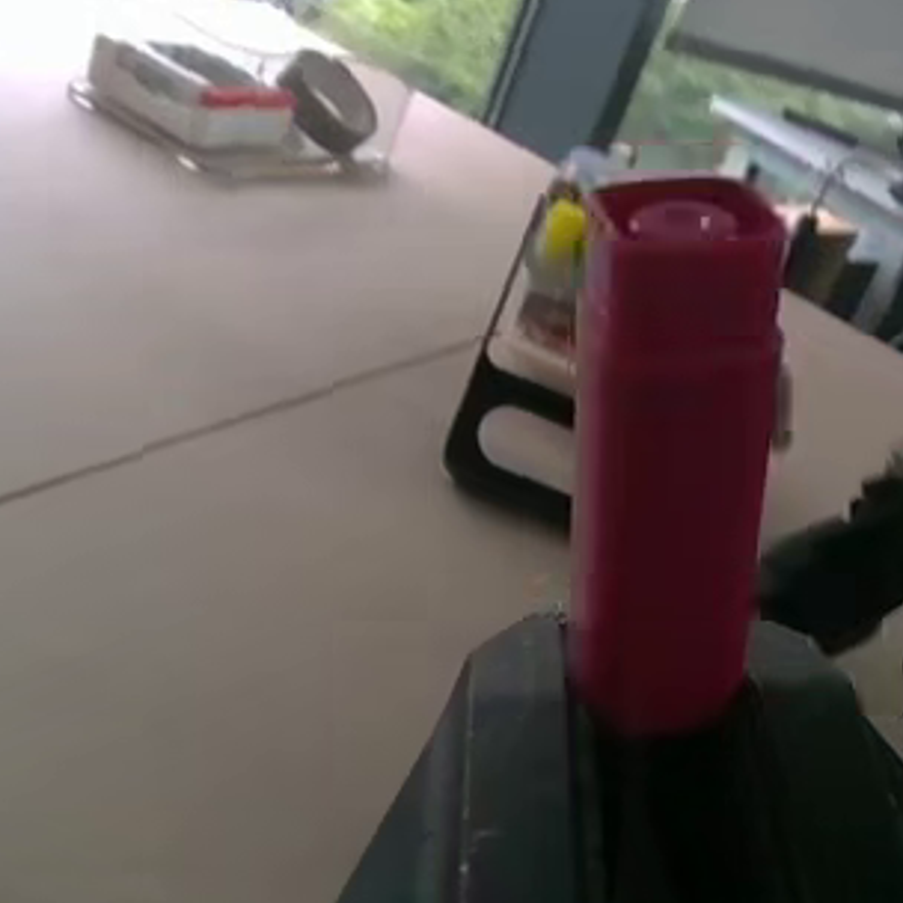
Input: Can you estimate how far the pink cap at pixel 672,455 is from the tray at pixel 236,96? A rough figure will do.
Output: 48 centimetres
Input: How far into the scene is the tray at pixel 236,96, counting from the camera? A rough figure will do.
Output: 49 centimetres
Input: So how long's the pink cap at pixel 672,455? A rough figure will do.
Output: 4 centimetres
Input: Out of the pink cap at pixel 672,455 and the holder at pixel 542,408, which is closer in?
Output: the pink cap
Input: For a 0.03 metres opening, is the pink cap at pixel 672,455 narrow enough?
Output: yes
